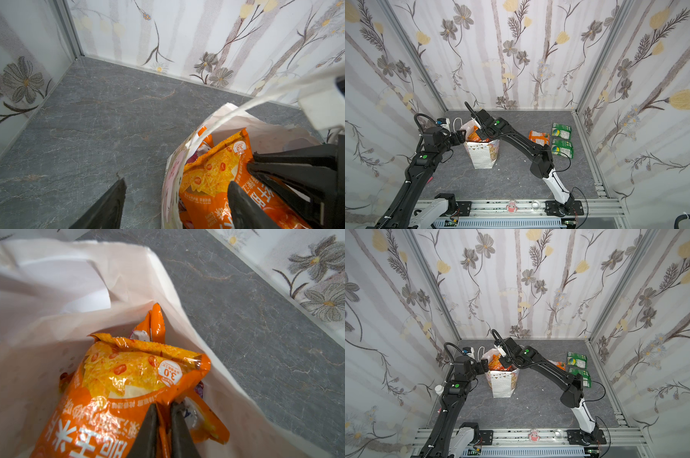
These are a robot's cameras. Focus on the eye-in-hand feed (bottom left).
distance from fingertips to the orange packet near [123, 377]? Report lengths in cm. 3.5 centimetres
